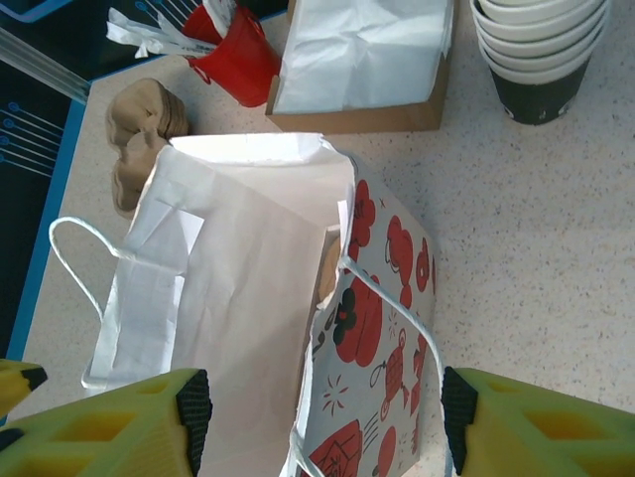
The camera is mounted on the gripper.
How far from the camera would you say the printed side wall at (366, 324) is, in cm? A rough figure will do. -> 22
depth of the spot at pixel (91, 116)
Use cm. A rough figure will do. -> 80
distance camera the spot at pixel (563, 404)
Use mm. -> 70
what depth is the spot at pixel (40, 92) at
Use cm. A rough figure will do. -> 81
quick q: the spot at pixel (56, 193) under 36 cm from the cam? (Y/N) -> N.
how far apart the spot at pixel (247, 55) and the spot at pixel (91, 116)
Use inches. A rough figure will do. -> 19
